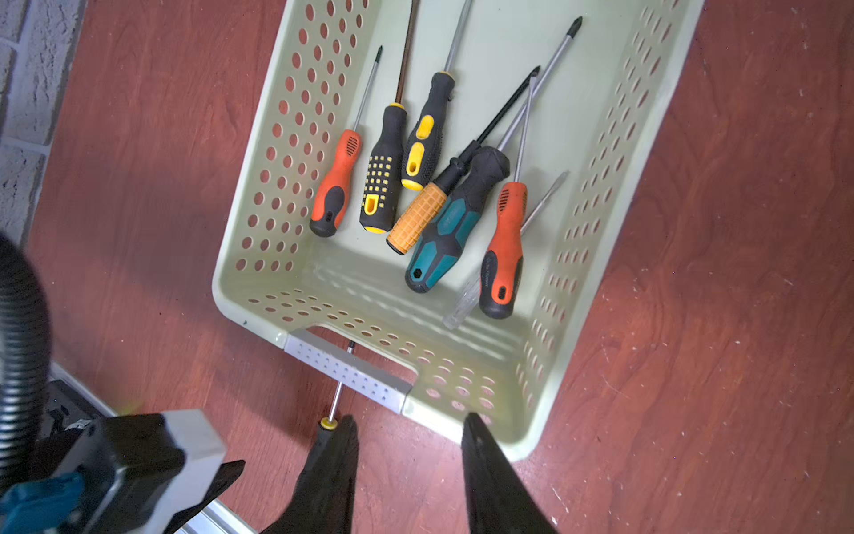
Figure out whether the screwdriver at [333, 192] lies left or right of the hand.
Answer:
left
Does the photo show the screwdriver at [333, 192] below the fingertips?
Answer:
no
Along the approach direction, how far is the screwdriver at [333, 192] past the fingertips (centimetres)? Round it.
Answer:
18cm
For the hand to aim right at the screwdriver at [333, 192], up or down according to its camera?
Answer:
up
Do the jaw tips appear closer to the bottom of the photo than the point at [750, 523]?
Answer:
no
